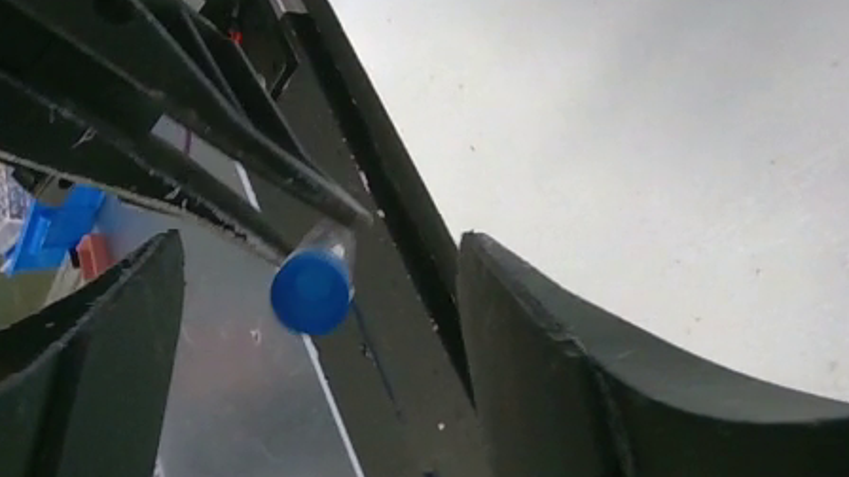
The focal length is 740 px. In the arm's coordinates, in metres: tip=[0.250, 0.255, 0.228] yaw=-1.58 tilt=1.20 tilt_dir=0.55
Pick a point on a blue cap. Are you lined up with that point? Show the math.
Blue cap: pixel (311, 286)
Going straight down, the gripper lands at: (782, 209)
Gap right in the picture ≈ 0.025 m, ignoring height (the point only appears left of the landing spot because of the viewpoint)
Gap up in the picture ≈ -0.004 m
Picture right, in the arm's axes = (cos(yaw), sin(yaw)) = (cos(-1.58), sin(-1.58)) = (-0.009, -1.000)
Picture up, in the arm's axes = (-sin(yaw), cos(yaw)) = (1.000, -0.009)
Move = gap right · picture right + gap up · picture up = 0.025 · (-0.009, -1.000) + (-0.004) · (1.000, -0.009) = (-0.004, -0.025) m
Goal = tip + move = (0.250, 0.255) + (-0.004, -0.025) = (0.246, 0.230) m
Length of the move = √((-0.004)² + (-0.025)²) = 0.025 m
Lined up (within 0.02 m)? 0.025 ≥ 0.02, so no
